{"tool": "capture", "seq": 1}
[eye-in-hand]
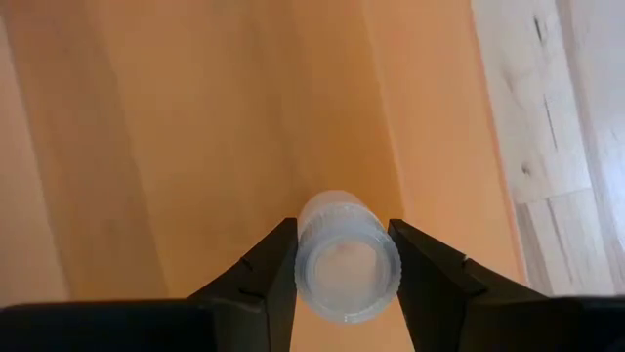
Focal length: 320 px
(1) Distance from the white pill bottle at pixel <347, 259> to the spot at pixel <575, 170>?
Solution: Approximately 15 cm.
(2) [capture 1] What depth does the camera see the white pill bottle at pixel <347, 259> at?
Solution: Approximately 9 cm.
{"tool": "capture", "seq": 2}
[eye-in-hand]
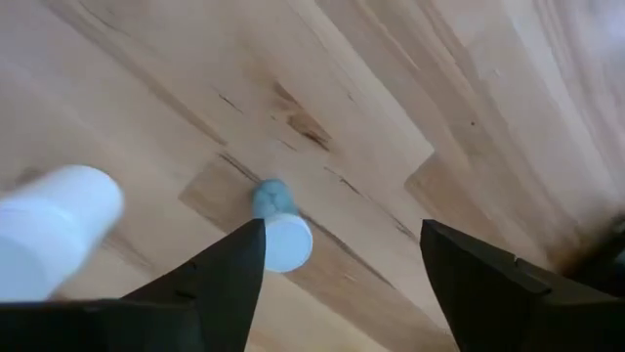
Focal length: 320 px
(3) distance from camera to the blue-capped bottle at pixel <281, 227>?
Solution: Approximately 14 cm.
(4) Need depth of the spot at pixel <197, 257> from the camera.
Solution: Approximately 8 cm.
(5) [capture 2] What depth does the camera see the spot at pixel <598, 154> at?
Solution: Approximately 25 cm.
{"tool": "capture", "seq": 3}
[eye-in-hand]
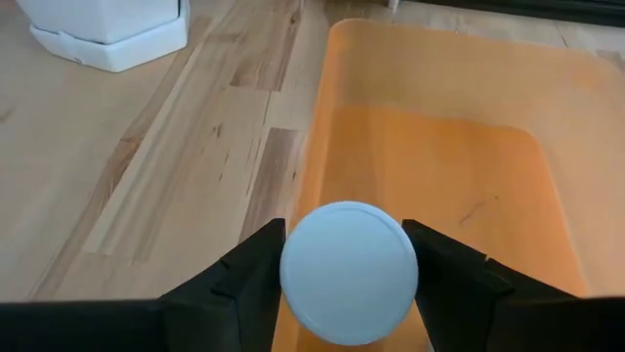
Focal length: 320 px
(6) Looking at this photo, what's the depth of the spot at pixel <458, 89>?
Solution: Approximately 24 cm.
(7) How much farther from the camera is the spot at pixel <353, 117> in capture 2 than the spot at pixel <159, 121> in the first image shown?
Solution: 4 cm.
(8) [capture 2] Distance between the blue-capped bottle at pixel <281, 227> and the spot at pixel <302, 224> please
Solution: Approximately 1 cm.
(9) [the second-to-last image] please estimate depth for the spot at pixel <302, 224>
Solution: Approximately 14 cm.
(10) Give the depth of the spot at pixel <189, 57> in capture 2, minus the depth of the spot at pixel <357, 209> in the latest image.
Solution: 8 cm.
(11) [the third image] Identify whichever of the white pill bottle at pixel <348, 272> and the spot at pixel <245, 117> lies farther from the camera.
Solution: The spot at pixel <245, 117>.
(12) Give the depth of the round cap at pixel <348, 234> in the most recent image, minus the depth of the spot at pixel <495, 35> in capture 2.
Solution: -11 cm.
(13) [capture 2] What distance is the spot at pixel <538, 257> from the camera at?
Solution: Approximately 27 cm.
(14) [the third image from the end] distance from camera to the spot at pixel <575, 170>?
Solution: Approximately 16 cm.
